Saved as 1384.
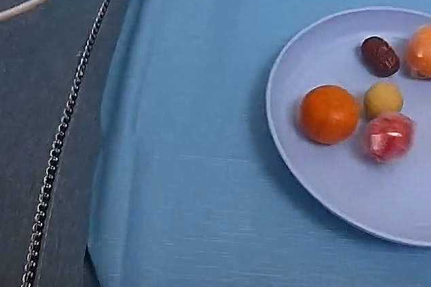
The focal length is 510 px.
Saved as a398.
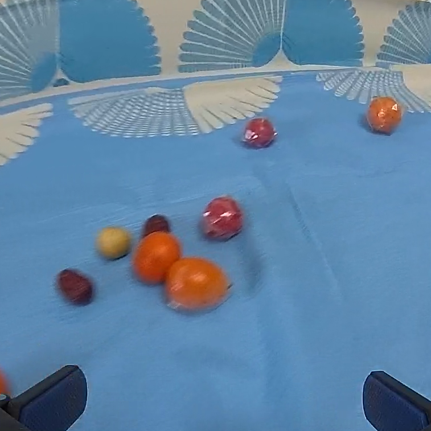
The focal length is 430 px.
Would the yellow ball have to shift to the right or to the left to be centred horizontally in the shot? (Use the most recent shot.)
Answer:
Right.
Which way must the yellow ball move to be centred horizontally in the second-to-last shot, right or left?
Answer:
Left.
